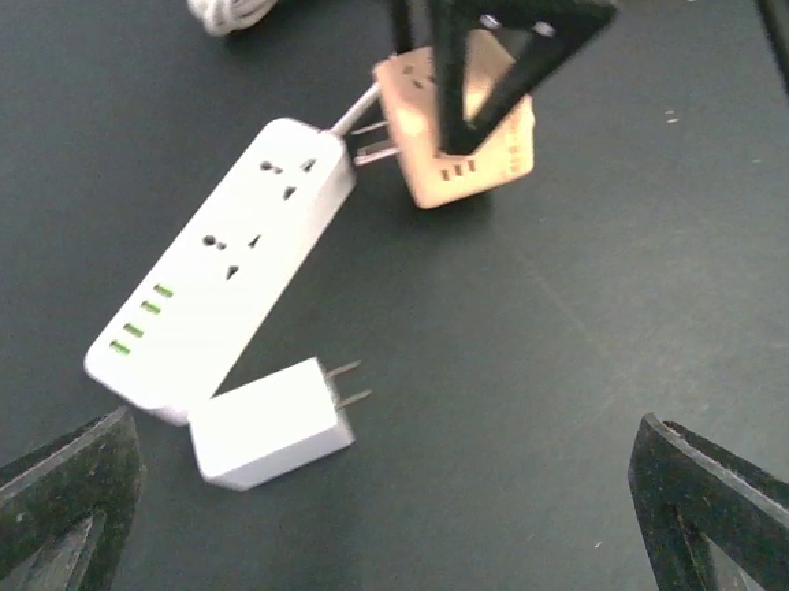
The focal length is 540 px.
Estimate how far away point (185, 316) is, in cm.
24.2
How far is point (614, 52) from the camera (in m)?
0.331
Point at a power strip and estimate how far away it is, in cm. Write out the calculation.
Pixel: (183, 327)
Endpoints: (128, 401), (330, 132)
Span in the image = √((330 − 128)² + (401 − 132)²) = 336 px
Real span ≈ 16.1 cm
Depth = focal length × real span ÷ span in the image = 540 × 16.1 ÷ 336 = 25.9 cm
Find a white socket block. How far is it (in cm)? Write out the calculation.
Pixel: (263, 430)
Endpoints: (195, 458), (337, 399)
Span in the image = √((337 − 195)² + (458 − 399)²) = 154 px
Real span ≈ 5.5 cm
Depth = focal length × real span ÷ span in the image = 540 × 5.5 ÷ 154 = 19.3 cm
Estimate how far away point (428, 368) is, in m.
0.250
